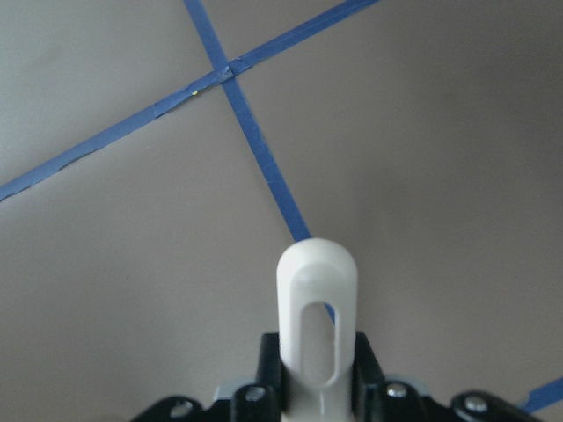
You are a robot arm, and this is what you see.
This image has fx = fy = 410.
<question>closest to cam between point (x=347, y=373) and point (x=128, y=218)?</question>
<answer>Point (x=347, y=373)</answer>
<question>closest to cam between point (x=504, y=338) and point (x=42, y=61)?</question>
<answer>Point (x=504, y=338)</answer>
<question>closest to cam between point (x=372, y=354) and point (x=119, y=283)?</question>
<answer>Point (x=372, y=354)</answer>
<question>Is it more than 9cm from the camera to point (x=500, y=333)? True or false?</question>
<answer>True</answer>
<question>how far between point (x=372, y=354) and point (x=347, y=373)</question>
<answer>1.0cm</answer>
